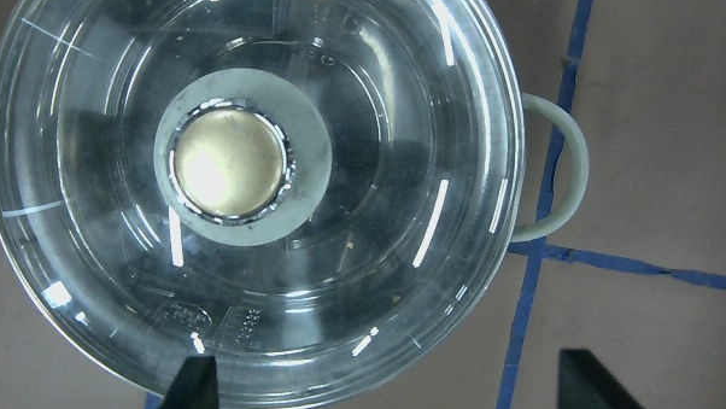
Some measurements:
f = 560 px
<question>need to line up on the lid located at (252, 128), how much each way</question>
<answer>Left by 43 mm / up by 67 mm</answer>
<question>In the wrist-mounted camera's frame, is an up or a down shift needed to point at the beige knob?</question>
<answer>Up</answer>
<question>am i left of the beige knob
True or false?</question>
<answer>False</answer>
